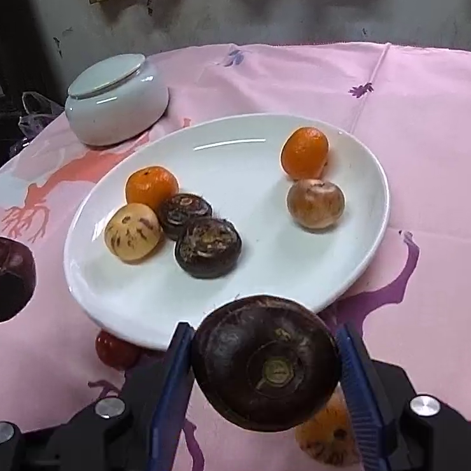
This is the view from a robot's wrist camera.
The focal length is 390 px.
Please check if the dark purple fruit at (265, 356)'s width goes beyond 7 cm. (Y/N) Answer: N.
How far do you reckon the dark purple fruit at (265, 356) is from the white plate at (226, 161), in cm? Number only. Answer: 28.7
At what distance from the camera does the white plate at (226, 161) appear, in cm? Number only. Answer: 36.7
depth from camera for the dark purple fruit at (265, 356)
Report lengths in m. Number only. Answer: 0.102
